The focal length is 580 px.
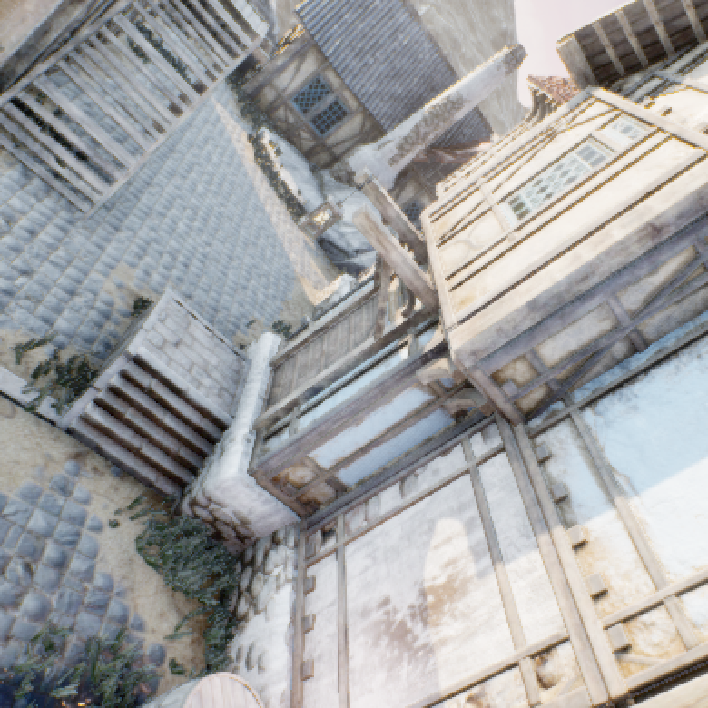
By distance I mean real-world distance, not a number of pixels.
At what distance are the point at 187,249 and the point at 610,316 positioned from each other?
26.8 ft

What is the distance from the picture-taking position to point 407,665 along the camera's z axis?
509 cm

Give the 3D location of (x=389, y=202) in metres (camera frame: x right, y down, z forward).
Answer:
(0.50, -1.96, 7.48)

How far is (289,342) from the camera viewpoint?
9.29 m

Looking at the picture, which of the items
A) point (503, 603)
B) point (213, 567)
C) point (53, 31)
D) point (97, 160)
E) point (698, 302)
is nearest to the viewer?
point (503, 603)

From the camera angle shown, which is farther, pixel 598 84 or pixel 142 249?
pixel 142 249

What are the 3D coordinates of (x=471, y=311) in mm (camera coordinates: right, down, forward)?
(1192, -430, 5685)

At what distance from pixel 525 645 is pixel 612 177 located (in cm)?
444

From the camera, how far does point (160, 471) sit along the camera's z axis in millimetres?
7323

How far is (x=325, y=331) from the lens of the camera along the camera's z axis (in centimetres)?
849

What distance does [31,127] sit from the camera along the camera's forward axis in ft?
29.2

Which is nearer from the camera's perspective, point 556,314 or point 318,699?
point 556,314

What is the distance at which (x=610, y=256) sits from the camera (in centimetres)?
491

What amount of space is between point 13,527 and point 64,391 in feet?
5.04

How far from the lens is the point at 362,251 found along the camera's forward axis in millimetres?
17709

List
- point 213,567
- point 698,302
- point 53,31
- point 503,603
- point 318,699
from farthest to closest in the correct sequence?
1. point 53,31
2. point 213,567
3. point 318,699
4. point 698,302
5. point 503,603

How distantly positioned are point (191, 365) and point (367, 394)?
268 cm

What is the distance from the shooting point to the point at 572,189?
236 inches

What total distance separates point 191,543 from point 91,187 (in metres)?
6.07

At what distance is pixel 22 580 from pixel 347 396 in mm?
3408

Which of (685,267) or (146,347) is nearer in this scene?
(685,267)

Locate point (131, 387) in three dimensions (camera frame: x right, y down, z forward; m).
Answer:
(-2.53, 0.38, 7.21)

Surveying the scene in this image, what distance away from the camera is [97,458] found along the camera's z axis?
6923mm
